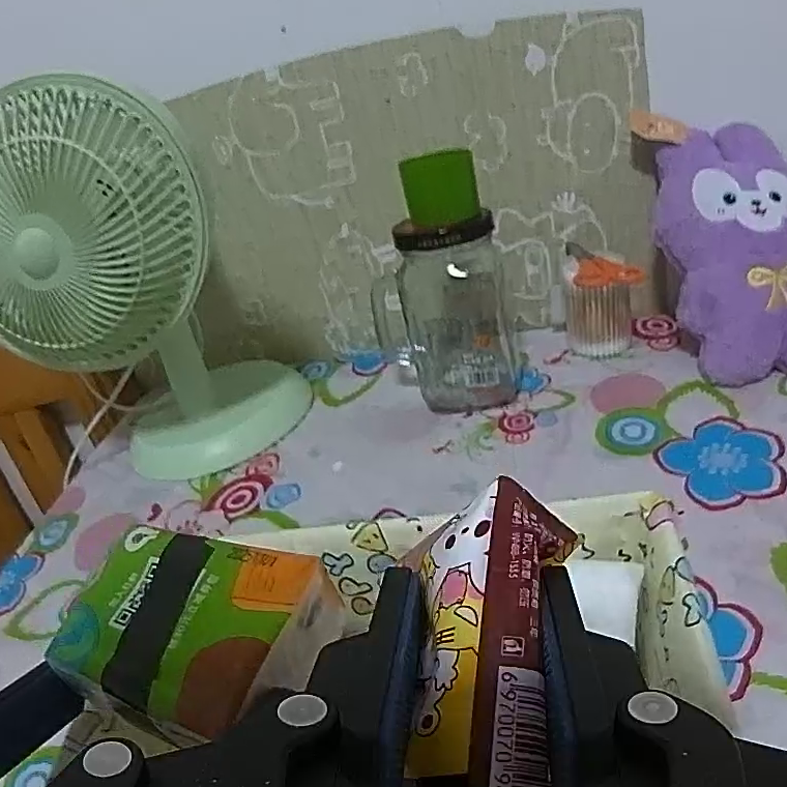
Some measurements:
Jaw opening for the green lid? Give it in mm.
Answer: The green lid: about 50 millimetres.
